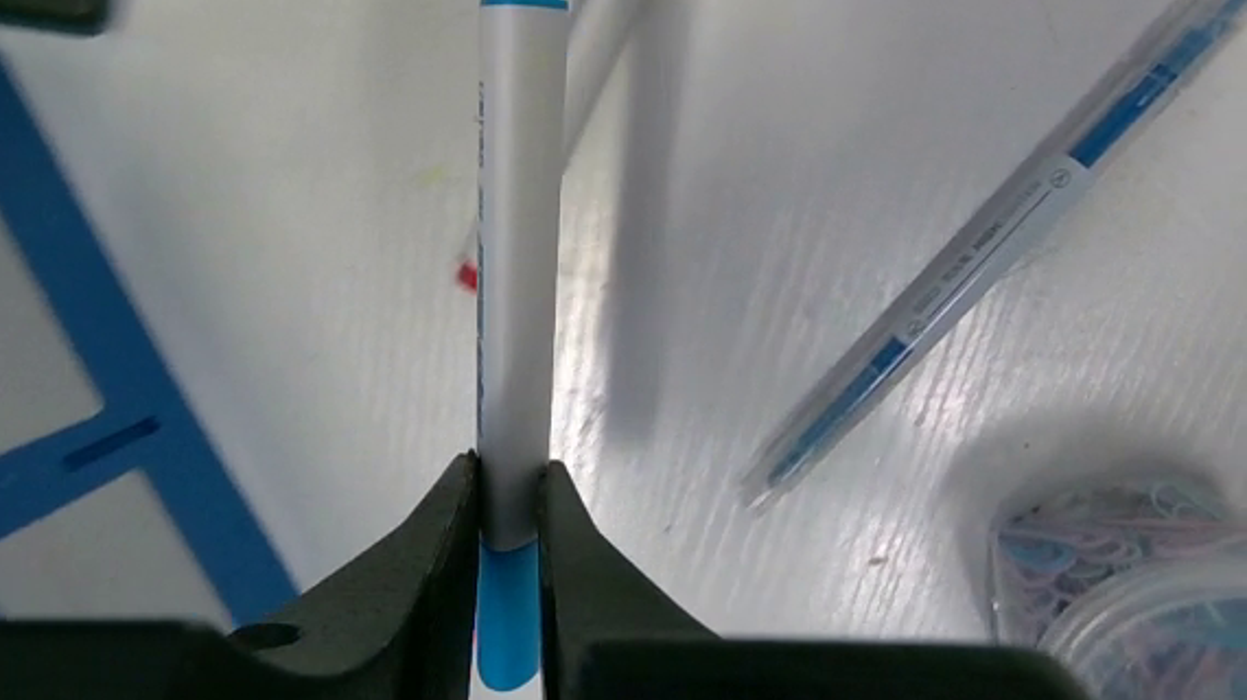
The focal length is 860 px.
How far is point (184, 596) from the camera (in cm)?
21.0
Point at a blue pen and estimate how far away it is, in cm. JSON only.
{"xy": [1186, 38], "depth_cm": 16.3}
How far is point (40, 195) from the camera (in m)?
0.22
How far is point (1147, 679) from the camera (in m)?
0.15
